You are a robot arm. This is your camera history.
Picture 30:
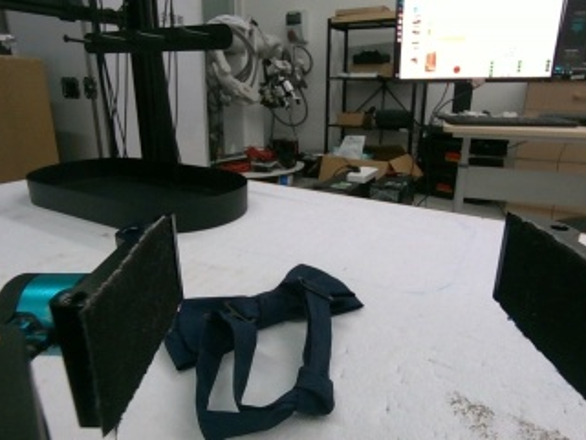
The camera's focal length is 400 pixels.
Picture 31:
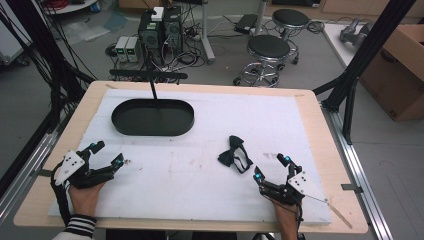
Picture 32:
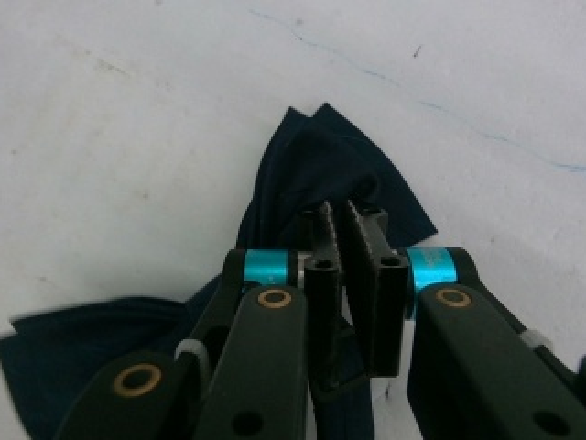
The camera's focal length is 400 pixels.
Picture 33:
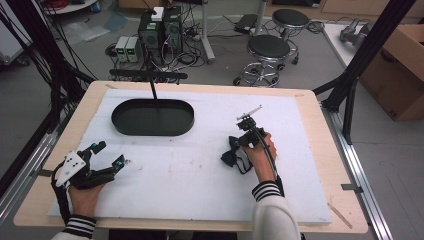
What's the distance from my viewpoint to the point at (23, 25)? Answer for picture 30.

2.19 metres

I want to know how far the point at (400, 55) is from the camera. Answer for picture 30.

1.67 metres

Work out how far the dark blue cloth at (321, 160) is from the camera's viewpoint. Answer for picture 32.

0.10 metres

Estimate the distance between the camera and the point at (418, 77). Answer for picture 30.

1.67 metres

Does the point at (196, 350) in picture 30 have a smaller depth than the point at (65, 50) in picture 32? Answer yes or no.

No

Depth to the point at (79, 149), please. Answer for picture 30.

2.29 metres

